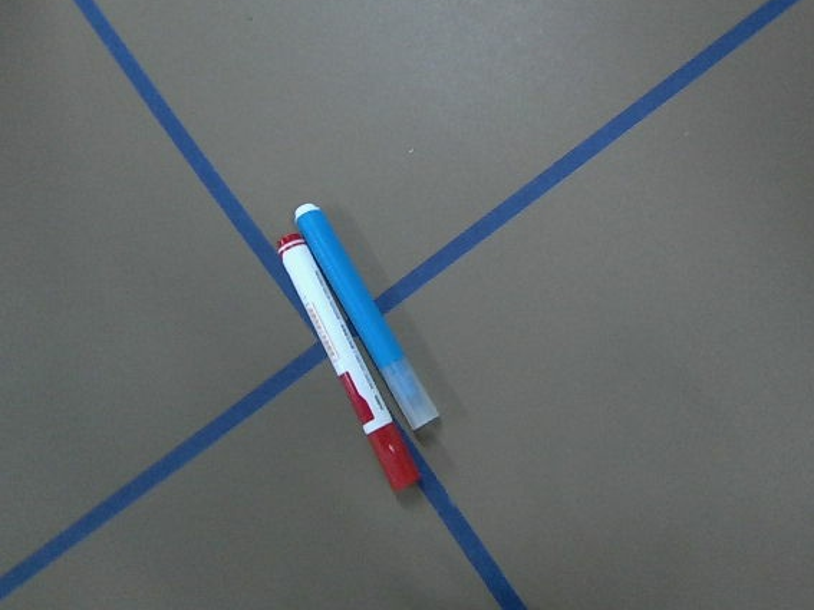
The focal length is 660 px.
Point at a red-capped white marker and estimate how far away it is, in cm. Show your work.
Pixel: (330, 326)
Opposite edges: (286, 236), (408, 486)
Apparent span = sqrt((408 - 286)^2 + (486 - 236)^2) = 278 px
True span: about 14.2 cm
Depth = focal length * true span / apparent span = 660 * 14.2 / 278 = 33.7 cm
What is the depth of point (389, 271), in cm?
35.5
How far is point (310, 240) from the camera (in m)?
0.349
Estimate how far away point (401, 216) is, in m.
0.359
